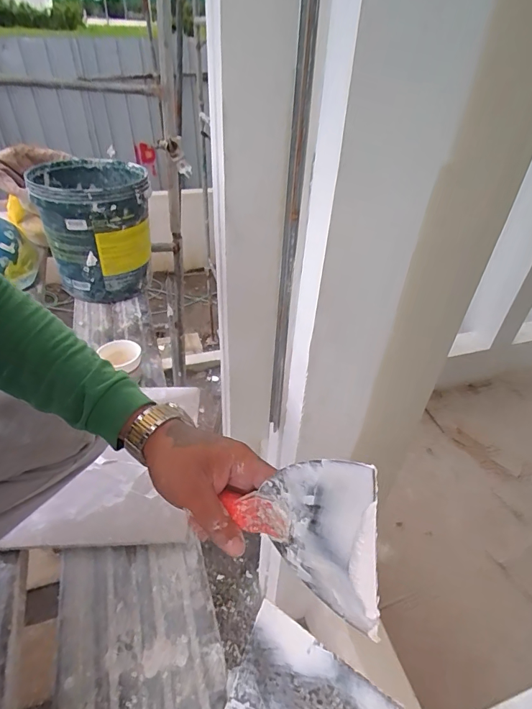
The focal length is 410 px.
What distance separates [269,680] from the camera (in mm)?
284

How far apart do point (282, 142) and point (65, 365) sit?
1066 mm

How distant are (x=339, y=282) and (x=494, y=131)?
20.92 inches

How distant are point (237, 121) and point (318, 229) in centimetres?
46.3

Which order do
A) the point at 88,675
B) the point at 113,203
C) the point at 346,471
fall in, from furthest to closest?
the point at 113,203 > the point at 88,675 > the point at 346,471

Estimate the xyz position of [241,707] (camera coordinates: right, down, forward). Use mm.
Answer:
(-17, 244, 284)

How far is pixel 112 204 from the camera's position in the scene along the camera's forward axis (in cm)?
102.7

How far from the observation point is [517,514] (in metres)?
2.25

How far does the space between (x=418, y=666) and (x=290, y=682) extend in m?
1.70

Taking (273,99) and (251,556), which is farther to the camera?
(251,556)

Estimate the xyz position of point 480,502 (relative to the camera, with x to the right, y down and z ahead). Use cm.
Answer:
(121.2, 83.9, 232.8)

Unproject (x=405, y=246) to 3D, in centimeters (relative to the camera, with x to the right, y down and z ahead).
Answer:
(29.7, -22.9, 88.0)

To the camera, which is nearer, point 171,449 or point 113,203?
point 171,449

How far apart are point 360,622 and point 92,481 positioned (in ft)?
1.86

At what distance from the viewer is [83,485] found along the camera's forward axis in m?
0.72

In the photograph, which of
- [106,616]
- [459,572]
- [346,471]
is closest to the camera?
[346,471]

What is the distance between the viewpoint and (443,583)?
2017 millimetres

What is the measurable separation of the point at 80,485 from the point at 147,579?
209 millimetres

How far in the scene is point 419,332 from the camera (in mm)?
1055

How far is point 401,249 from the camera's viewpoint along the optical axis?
892mm

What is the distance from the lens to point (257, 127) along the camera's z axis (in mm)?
1251

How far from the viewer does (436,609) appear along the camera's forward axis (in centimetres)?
175.6

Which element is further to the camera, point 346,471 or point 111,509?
point 111,509
